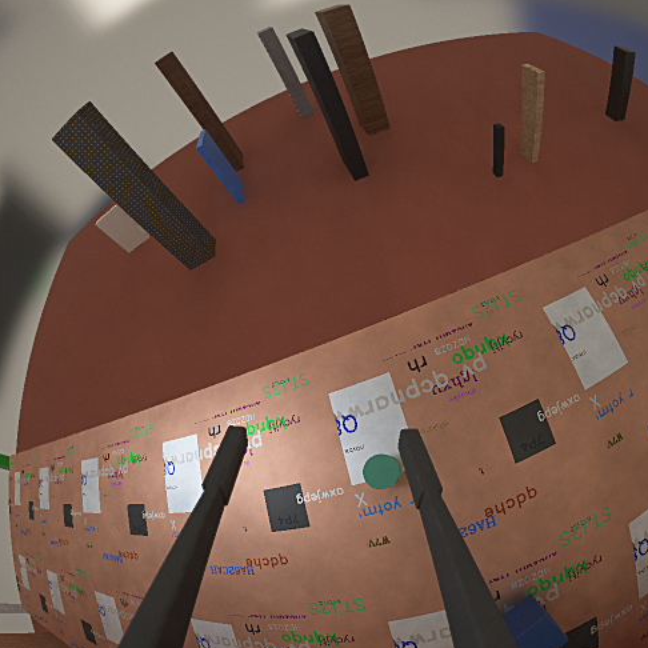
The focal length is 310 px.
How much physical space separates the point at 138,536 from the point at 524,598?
1.810 feet

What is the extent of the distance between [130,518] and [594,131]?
3.245 metres

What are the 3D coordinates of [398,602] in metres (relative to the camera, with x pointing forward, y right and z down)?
(0.233, 0.080, 0.298)

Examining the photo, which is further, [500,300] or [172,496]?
[172,496]

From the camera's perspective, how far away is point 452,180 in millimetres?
1660

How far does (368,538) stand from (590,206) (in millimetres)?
2007

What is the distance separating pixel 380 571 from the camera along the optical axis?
0.257 m

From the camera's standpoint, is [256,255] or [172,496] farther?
[256,255]

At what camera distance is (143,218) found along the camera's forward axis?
64.91 inches

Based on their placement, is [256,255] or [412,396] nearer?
[412,396]

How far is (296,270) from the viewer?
69.02 inches

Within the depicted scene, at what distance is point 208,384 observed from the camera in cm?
161.8

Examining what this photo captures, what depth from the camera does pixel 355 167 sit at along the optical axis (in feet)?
6.044

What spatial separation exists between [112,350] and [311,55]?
97.85 inches

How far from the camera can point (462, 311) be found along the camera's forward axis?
0.358 meters

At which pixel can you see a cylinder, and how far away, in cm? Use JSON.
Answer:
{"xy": [382, 471], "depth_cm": 28.1}

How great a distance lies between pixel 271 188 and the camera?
224.2 cm

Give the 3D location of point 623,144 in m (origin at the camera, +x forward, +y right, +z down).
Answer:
(1.295, 2.307, -1.379)
